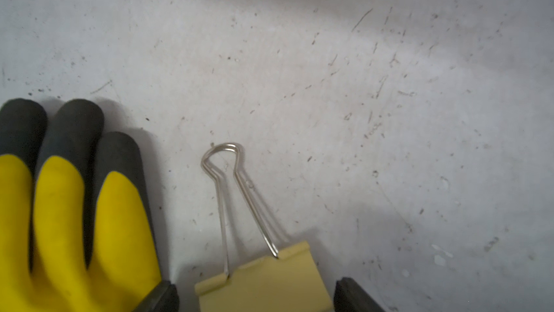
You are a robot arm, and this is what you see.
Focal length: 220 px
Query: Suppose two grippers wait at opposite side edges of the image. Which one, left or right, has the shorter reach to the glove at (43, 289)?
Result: left
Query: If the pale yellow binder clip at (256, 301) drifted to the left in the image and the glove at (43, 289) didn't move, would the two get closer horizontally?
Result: yes
